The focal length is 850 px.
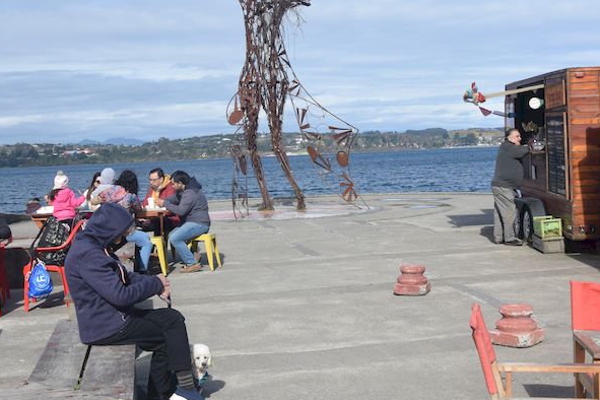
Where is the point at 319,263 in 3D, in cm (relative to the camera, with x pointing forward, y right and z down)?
(1286, 29, 96)

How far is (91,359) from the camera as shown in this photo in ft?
18.2

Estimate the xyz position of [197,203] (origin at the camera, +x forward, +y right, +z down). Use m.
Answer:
(12.44, -1.49, 0.05)

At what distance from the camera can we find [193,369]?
6.45m

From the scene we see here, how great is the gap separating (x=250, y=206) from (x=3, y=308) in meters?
14.1

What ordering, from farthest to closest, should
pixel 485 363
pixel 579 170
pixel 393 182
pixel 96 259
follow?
pixel 393 182, pixel 579 170, pixel 96 259, pixel 485 363

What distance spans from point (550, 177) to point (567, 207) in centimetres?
101

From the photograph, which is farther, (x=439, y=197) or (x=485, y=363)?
(x=439, y=197)

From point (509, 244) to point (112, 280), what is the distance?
9.61m

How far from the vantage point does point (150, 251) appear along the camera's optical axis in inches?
486

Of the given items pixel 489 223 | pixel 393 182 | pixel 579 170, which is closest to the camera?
pixel 579 170

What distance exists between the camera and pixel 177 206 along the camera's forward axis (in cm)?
1239

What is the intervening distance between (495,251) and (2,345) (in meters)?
7.79

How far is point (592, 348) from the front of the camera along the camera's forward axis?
4598 millimetres

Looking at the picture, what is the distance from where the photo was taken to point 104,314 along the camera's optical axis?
5.83 metres

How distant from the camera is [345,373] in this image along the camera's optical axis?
22.7 ft

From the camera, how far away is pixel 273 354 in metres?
7.64

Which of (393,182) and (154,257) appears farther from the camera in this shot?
(393,182)

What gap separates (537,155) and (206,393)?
30.8 ft

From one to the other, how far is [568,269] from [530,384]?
17.8 feet

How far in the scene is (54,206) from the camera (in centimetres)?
1142

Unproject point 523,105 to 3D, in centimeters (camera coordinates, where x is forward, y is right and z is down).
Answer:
(1617, 431, -183)
